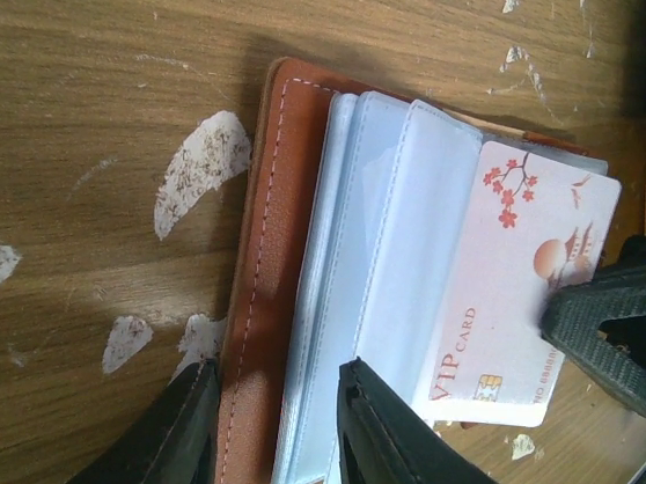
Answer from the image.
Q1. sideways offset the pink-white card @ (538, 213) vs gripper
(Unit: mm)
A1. 78 mm right

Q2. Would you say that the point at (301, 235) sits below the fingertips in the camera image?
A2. no

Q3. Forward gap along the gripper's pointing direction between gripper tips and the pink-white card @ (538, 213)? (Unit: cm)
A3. ~5.2 cm

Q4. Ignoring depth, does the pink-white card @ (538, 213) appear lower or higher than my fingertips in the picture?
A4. higher

